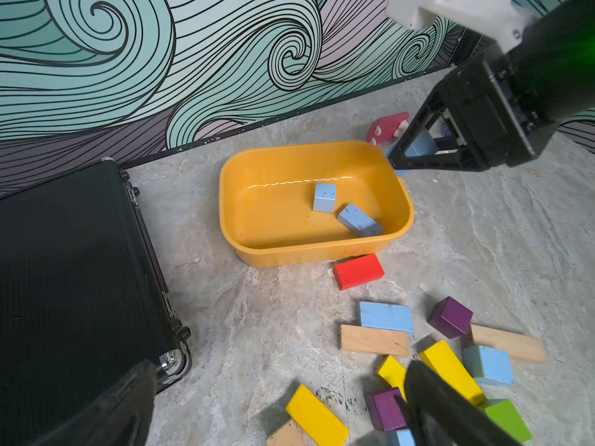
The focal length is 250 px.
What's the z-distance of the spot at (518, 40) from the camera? ~0.154 metres
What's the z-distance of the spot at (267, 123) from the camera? ~0.525 metres
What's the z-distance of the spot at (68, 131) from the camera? ~0.373 metres
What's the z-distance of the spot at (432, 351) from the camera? ~0.289 metres
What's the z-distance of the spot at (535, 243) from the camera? ~0.395 metres
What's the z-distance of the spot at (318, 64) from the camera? ~0.521 metres
